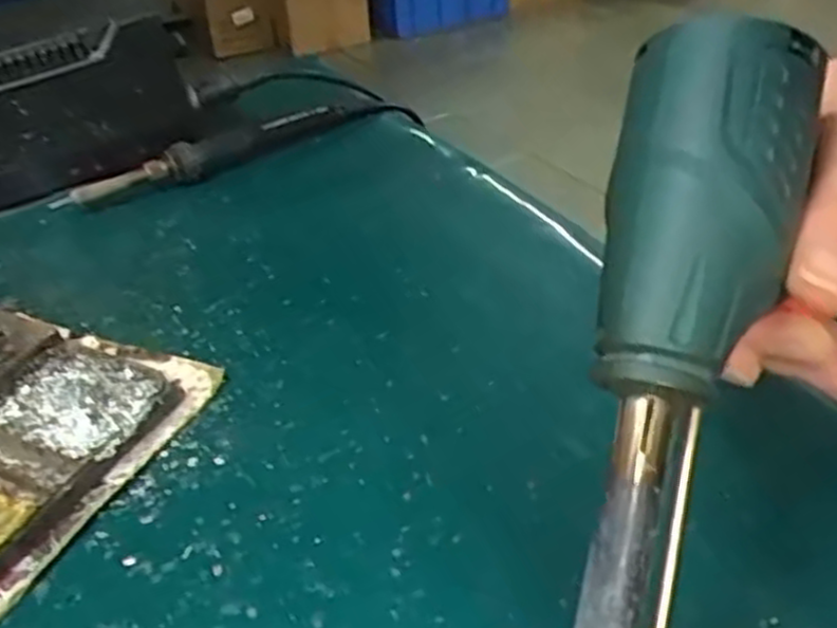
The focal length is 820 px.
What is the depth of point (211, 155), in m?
0.517
